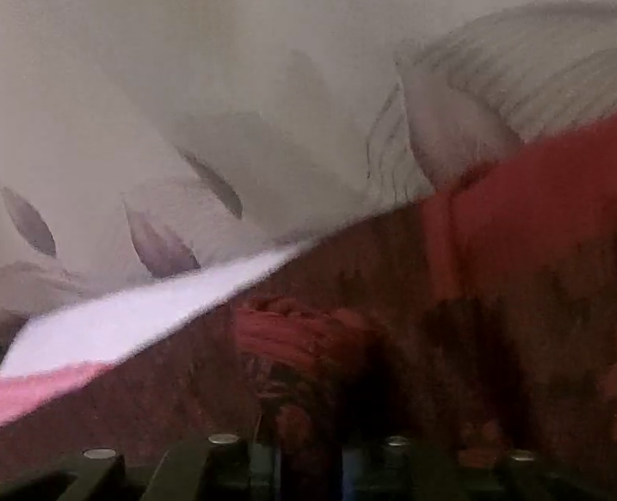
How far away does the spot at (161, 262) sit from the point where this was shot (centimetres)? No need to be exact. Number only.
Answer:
43
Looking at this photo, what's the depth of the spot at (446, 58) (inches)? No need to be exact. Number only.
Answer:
9
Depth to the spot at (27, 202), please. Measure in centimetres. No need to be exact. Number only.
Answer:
45
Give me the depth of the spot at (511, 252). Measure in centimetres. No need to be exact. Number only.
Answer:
17
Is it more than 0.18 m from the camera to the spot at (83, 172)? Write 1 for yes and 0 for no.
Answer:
1
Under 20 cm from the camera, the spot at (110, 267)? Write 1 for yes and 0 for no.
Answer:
0
